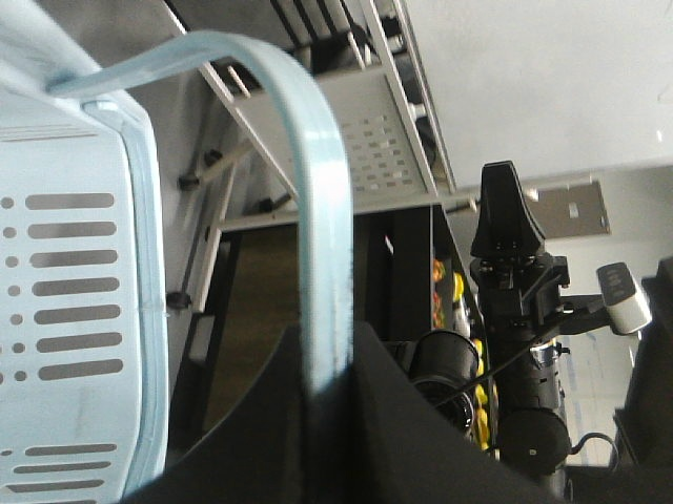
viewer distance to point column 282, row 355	101 mm
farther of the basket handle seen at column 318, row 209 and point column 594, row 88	point column 594, row 88
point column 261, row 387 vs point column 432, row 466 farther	point column 261, row 387
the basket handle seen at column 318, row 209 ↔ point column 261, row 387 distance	33 mm
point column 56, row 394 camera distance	296 mm
